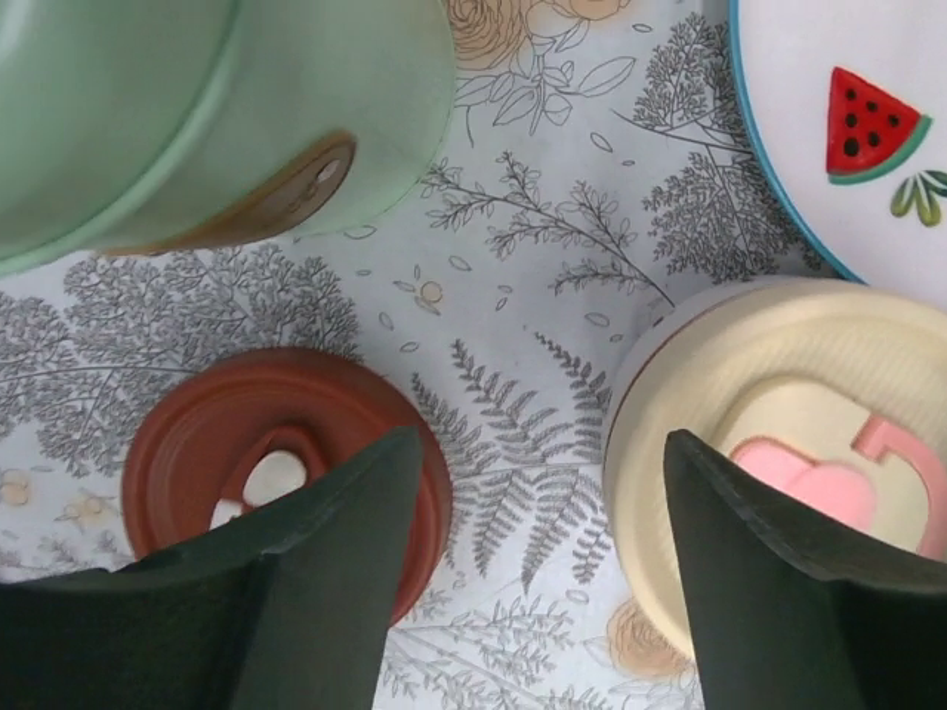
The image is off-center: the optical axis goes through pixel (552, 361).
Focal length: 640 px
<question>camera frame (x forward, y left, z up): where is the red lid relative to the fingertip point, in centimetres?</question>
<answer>(6.5, 8.7, 0.6)</answer>
